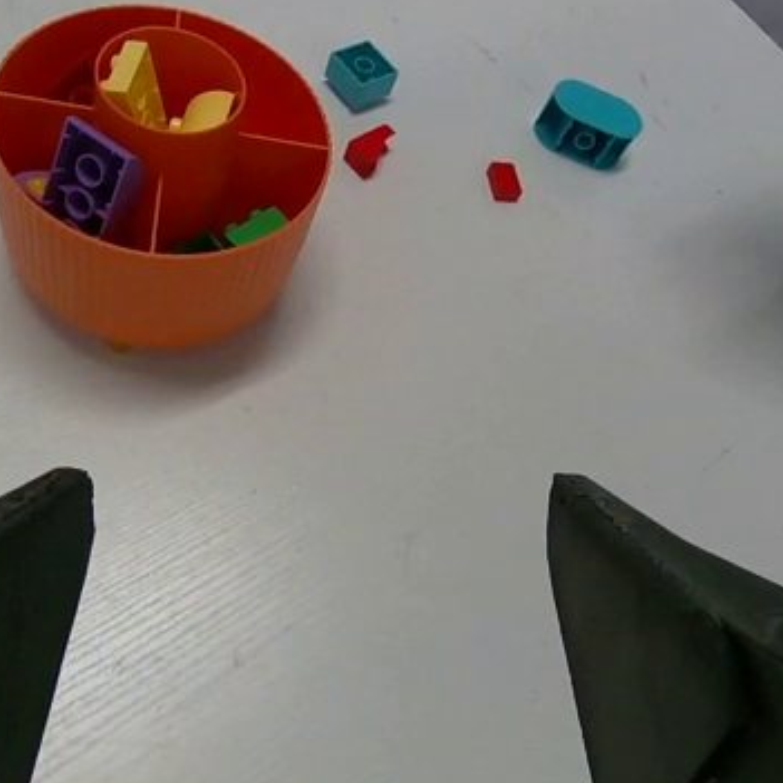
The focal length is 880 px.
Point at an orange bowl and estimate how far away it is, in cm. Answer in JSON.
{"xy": [137, 293], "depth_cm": 36.6}
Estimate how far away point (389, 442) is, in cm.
44.4
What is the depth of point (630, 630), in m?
0.104
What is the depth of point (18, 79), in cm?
38.3
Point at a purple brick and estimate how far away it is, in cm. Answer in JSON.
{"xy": [92, 186], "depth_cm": 35.4}
